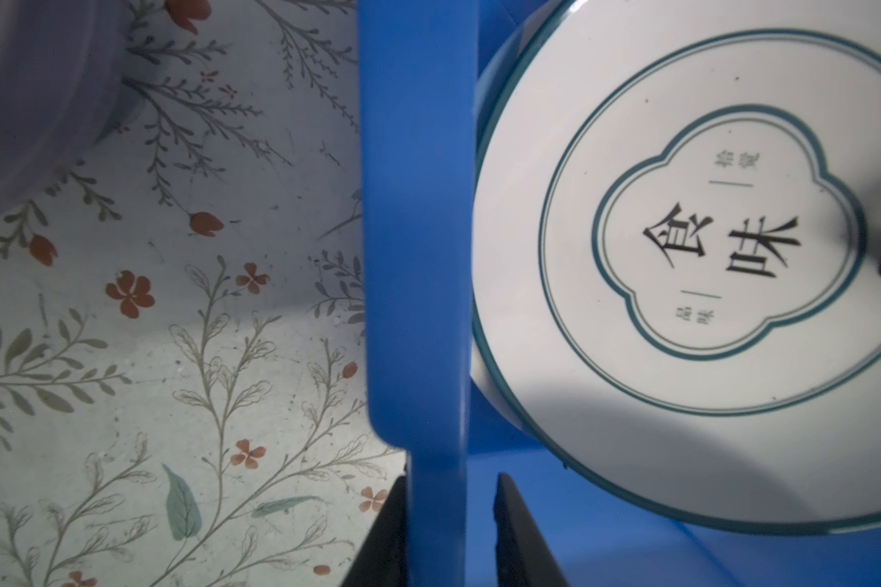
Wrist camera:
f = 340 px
Sideways and up-down adjustment to point the claw at the white plate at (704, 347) in inches? Roughly is fine. Answer in a sentence.
Answer:
Getting the TCP in line with the white plate takes 4 in to the right and 0 in up.
How much distance separates the camera from the white plate in inches? Roughly is fine. Answer in a sentence.
Answer:
In camera coordinates, the white plate has a depth of 6 in.
